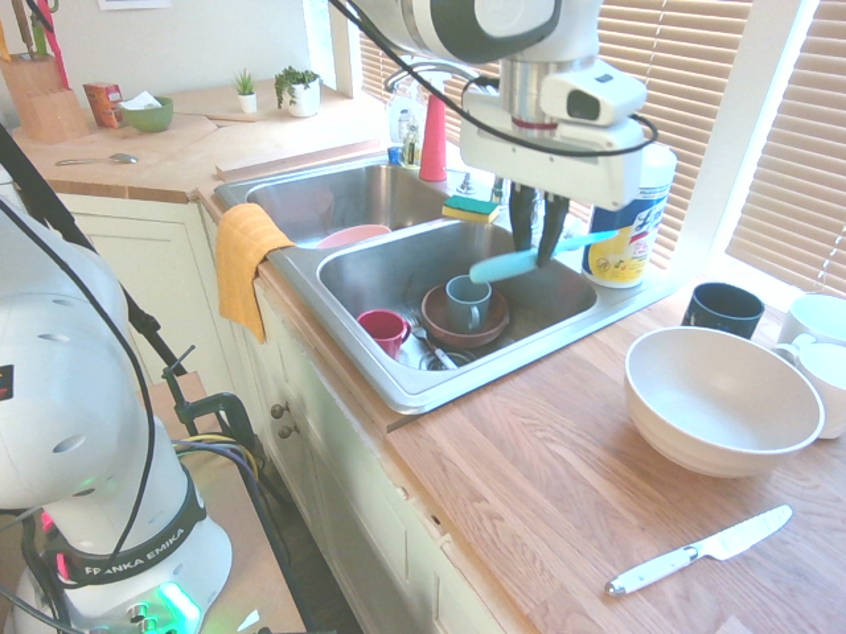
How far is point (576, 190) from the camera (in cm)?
49.8
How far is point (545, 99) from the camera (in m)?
0.451
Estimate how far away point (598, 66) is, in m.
0.456
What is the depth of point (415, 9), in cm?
39.0
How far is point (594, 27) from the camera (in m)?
0.435
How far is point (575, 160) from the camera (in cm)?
48.3
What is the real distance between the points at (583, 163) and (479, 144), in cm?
12.5
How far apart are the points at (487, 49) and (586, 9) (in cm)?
10.2
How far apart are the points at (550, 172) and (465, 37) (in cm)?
17.2
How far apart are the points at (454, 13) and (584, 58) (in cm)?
13.5
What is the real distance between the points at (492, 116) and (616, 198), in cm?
15.3
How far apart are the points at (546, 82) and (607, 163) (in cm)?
8.8
